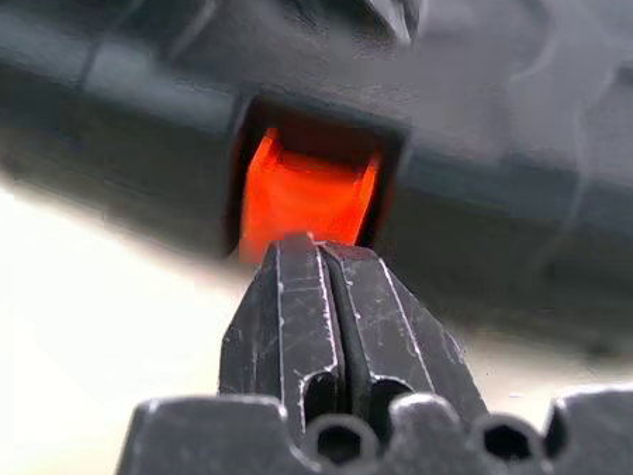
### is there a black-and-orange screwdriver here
no

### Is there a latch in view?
yes

